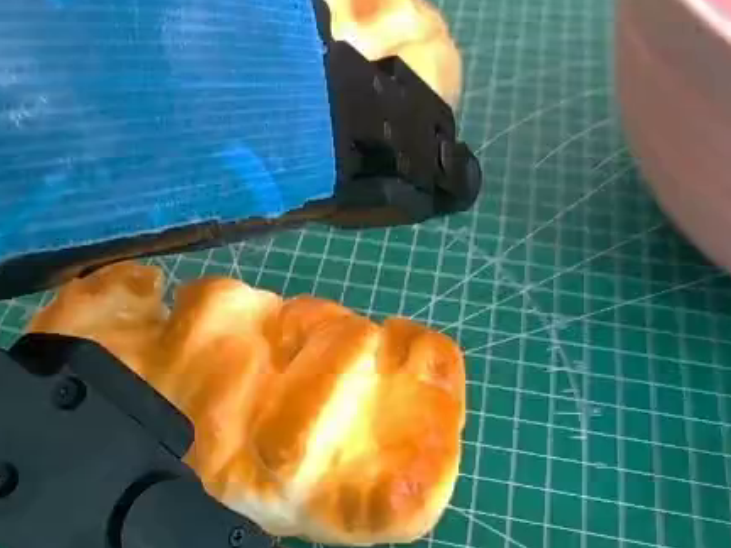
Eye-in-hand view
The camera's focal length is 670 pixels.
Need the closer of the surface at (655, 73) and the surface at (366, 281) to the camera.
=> The surface at (655, 73)
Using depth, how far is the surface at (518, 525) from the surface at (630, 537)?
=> Approximately 0.028m
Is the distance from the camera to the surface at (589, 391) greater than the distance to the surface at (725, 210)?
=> Yes
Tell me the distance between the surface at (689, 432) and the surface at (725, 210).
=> Approximately 0.063m
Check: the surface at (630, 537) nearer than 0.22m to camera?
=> Yes
